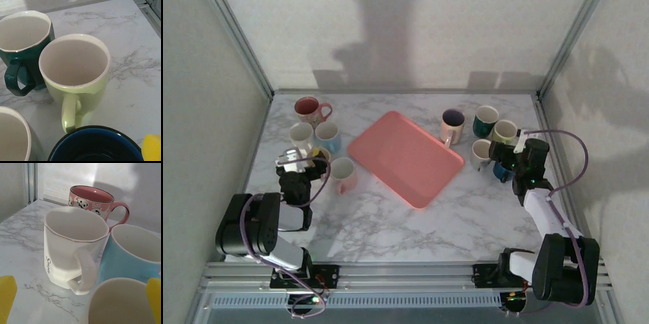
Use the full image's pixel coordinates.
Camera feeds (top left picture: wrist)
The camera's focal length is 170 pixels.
Width-wise, the light green mug near x=74, y=72 comes in at seventy-two millimetres.
Depth comparison of the dark blue mug near x=93, y=157 and the light green mug near x=74, y=72: the farther is the light green mug.
The object referred to as the light green mug near x=74, y=72 is roughly one hundred three millimetres long.
